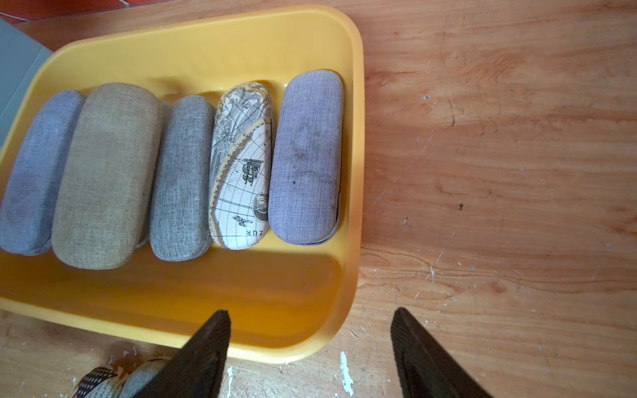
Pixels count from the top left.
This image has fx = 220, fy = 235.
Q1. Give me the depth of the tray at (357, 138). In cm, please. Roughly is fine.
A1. 15 cm

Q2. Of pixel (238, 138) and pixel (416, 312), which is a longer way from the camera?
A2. pixel (238, 138)

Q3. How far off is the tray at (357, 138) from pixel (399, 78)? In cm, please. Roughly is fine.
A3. 13 cm

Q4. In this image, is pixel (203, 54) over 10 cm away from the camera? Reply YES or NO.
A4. YES

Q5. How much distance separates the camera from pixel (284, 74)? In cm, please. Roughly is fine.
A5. 25 cm

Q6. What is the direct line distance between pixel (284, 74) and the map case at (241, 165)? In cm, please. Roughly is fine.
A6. 11 cm

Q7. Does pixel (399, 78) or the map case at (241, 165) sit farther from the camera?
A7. pixel (399, 78)

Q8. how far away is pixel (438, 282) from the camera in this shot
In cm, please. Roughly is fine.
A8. 18 cm

